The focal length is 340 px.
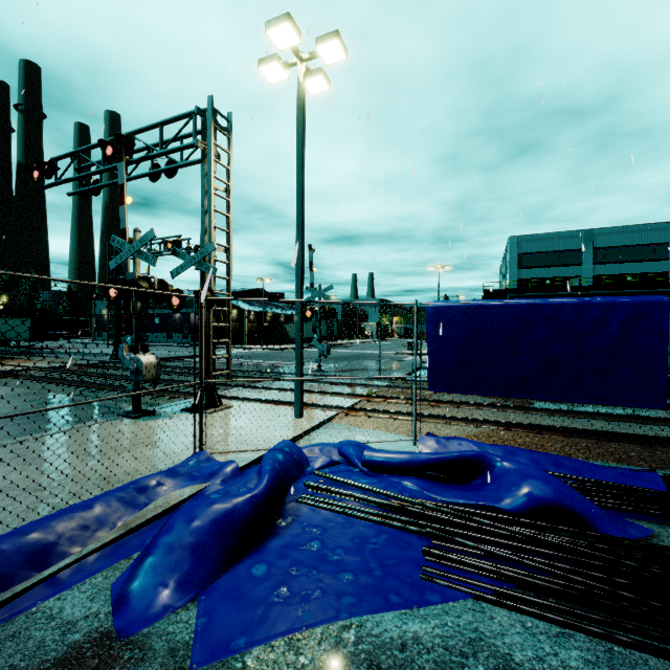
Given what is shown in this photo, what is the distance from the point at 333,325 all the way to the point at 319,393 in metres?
43.8

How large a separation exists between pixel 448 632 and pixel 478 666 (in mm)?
313

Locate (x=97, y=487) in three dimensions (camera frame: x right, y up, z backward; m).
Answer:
(-3.30, -2.12, -4.66)

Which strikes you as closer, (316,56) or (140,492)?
(140,492)

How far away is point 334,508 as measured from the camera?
4.50m

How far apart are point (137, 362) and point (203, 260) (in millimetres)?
3390

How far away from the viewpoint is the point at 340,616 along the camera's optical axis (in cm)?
291

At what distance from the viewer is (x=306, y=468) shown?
591 centimetres

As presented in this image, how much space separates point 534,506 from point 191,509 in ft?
13.8

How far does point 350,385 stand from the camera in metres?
14.4

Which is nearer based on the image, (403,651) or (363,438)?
(403,651)

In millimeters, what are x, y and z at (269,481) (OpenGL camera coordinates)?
(-864, -1929, -4426)

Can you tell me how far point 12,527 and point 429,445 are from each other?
20.6ft

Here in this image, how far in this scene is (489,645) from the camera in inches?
107

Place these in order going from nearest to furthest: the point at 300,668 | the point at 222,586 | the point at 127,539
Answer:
the point at 300,668 → the point at 222,586 → the point at 127,539

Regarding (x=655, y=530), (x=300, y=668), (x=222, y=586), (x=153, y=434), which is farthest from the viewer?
(x=153, y=434)

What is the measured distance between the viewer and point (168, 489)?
196 inches

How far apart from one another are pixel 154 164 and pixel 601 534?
15.2 meters

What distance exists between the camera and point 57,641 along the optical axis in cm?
273

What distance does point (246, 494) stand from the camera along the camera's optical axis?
13.4 feet

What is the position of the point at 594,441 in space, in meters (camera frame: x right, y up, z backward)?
(5.67, -2.33, -7.33)

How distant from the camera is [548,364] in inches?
248

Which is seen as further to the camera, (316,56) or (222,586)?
(316,56)
